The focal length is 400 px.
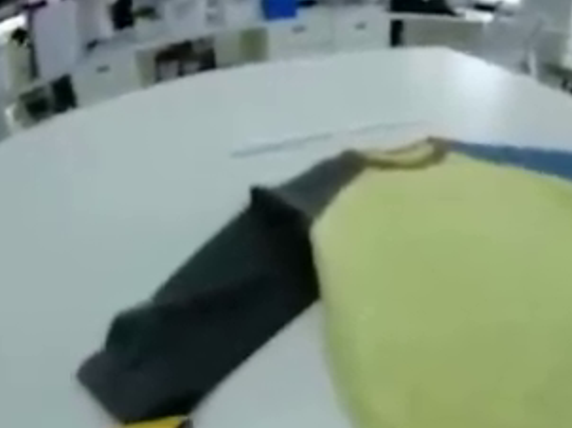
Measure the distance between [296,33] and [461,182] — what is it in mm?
2141

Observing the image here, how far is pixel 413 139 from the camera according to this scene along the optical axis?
1.716ft

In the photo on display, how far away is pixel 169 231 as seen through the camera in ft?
1.297

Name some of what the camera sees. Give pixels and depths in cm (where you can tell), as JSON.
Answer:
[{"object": "yellow shirt", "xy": [521, 321], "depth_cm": 23.4}, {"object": "counter", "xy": [29, 266]}]

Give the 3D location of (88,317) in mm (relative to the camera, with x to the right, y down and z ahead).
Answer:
(-176, 78, 307)

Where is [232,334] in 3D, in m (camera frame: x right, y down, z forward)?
(-0.040, 0.080, 0.268)

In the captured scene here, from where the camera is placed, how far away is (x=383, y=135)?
537mm

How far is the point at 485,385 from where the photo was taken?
0.199 m

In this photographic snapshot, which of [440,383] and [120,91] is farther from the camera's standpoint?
[120,91]

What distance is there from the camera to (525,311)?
0.788ft

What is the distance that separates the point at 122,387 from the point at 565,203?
42.9cm

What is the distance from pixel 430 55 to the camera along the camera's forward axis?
3.391 ft

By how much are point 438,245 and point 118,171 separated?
452 mm

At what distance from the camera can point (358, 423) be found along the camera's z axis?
0.200 metres

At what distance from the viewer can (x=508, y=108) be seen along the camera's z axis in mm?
626

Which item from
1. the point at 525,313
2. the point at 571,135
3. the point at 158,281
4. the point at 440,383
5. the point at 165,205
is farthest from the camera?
the point at 571,135

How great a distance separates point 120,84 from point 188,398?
2.292 metres

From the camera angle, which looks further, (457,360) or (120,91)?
(120,91)
